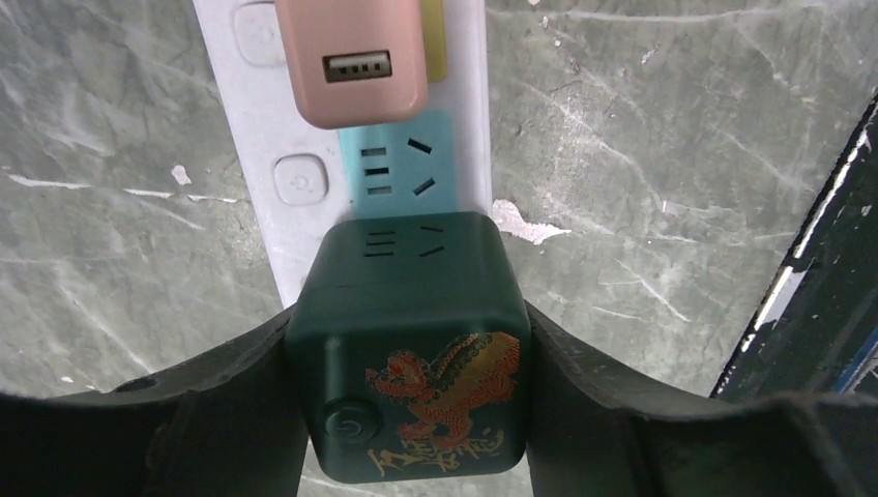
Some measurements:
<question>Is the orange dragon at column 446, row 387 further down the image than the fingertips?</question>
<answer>yes</answer>
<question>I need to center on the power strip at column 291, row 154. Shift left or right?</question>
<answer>left</answer>
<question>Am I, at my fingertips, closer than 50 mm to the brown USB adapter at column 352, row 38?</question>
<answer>no</answer>
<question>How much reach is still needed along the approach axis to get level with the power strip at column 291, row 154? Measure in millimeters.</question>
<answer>27</answer>
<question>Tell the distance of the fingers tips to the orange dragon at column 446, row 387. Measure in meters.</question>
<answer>0.050</answer>
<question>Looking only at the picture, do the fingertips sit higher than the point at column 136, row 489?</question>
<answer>yes</answer>
